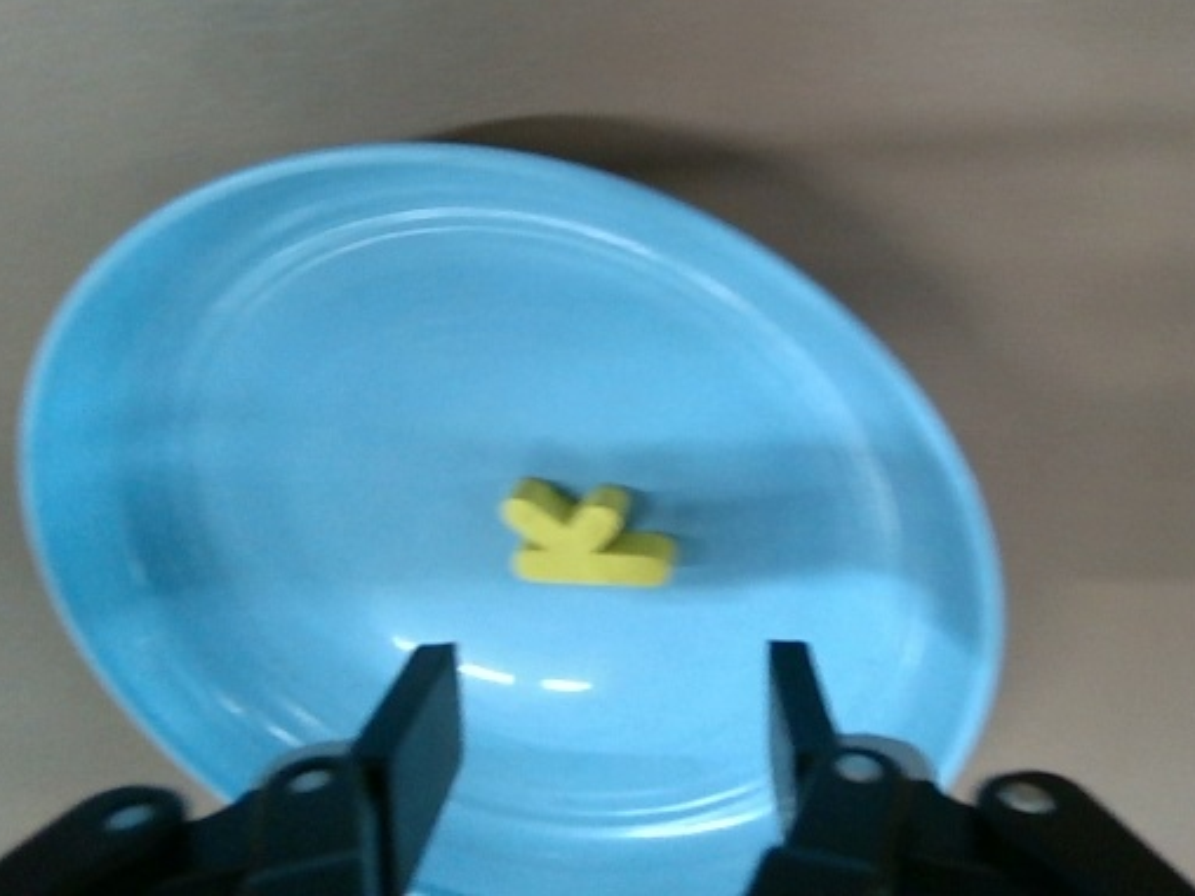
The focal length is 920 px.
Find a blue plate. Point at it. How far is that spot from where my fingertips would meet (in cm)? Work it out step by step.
Where the fingertips would meet: pixel (613, 686), depth ≈ 16.4 cm
Blue plate: pixel (295, 391), depth ≈ 18.6 cm
Ahead = object depth - fingertip depth = 18.6 - 16.4 = 2.2 cm
Right of the fingertips ≈ -6.6 cm
Down from the fingertips ≈ -5.2 cm
Distance = sqrt(ahead^2 + right^2 + down^2) = sqrt(2.2^2 + (-6.6)^2 + (-5.2)^2) = 8.7 cm
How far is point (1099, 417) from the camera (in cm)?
16.9
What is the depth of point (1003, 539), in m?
0.184
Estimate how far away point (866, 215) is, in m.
0.158
